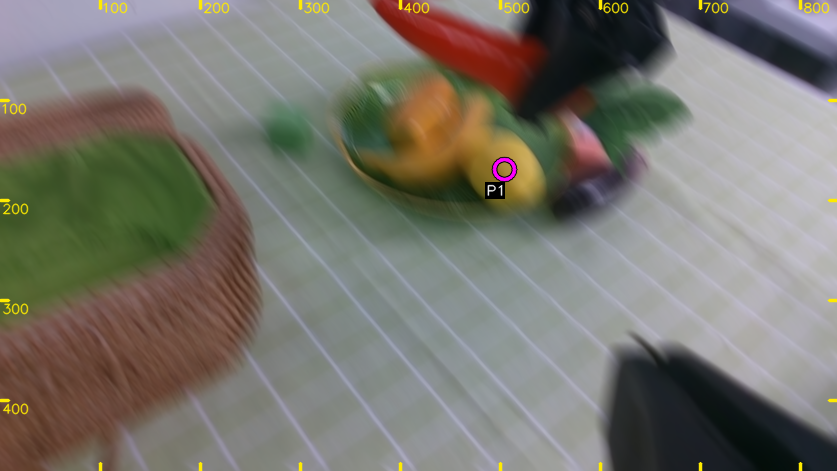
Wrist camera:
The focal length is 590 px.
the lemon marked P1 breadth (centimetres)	6.4
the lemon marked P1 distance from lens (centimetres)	54.6
